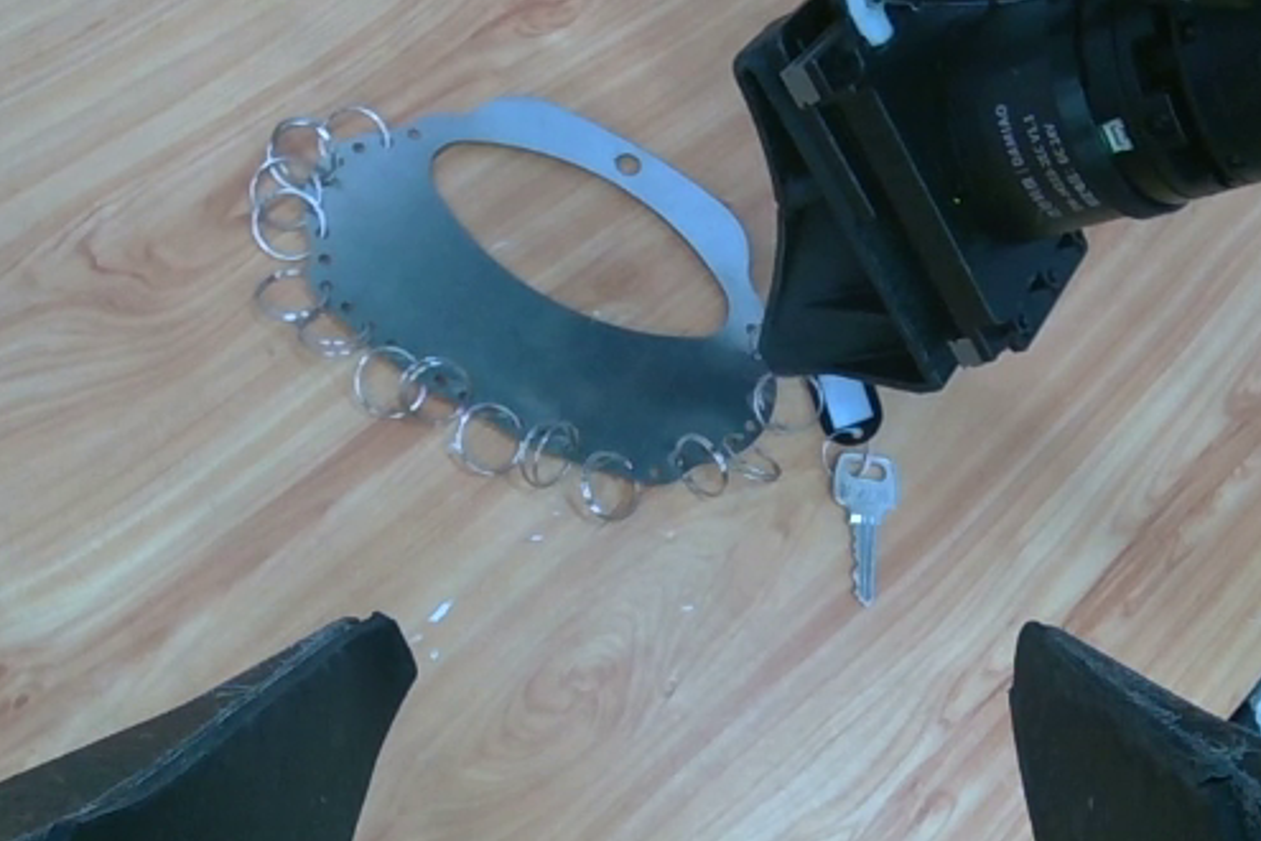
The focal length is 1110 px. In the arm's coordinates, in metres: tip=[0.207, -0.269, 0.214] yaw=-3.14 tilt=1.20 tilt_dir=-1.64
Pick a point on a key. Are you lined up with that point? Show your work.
Key: at (859, 531)
Where the gripper would land if lowered vertically: (565, 764)
Offset right in the image: about 0.096 m
Offset up in the image: about 0.081 m
Image right, in the arm's axes = (cos(yaw), sin(yaw)) = (cos(-3.14), sin(-3.14)) = (-1.000, -0.002)
Image up, in the arm's axes = (-sin(yaw), cos(yaw)) = (0.002, -1.000)
Move = offset right * image right + offset up * image up = 0.096 * (-1.000, -0.002) + 0.081 * (0.002, -1.000) = (-0.096, -0.081) m
Target = tip + move = (0.207, -0.269) + (-0.096, -0.081) = (0.111, -0.350) m
Distance to move = sqrt((-0.096)^2 + (-0.081)^2) = 0.126 m
Lined up (within 0.02 m)? 0.126 >= 0.02, so no
